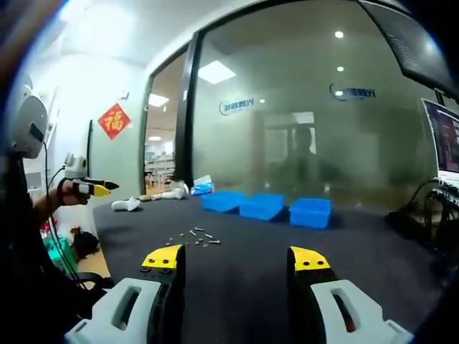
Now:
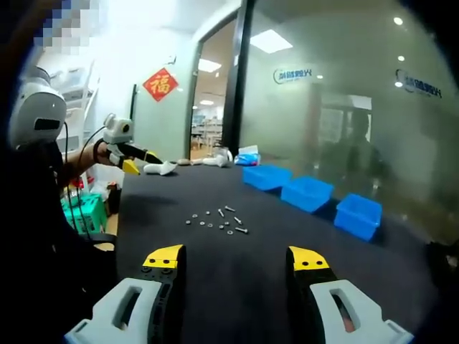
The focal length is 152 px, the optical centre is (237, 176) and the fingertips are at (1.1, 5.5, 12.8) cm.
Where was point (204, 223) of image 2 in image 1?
[181, 242]
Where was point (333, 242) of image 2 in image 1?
[293, 236]
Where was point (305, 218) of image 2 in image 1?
[264, 225]
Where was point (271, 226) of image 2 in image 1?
[238, 235]
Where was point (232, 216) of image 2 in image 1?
[203, 234]
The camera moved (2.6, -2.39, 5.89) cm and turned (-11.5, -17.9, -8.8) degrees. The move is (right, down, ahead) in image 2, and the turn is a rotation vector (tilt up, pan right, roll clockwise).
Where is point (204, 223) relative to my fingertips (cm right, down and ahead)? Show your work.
In image 1: (181, 242)
Lens distortion: too large to triangulate
Estimated depth: about 29.0 cm
Right of the camera: about -6.6 cm
Down from the camera: about 9.3 cm
Offset = (right, down, depth) - fingertips = (-6.6, 9.3, 29.0) - (1.1, 5.5, 12.8) = (-7.7, 3.8, 16.2) cm
Would the fingertips close on that exact spot? no
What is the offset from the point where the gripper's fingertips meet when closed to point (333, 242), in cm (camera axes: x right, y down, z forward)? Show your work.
In image 1: (293, 236)
Lens distortion: too large to triangulate
Estimated depth: about 24.2 cm
Right of the camera: about 19.6 cm
Down from the camera: about 13.4 cm
Offset = (right, down, depth) - fingertips = (19.6, 13.4, 24.2) - (1.1, 5.5, 12.8) = (18.5, 7.9, 11.4) cm
Would the fingertips close on that exact spot? no
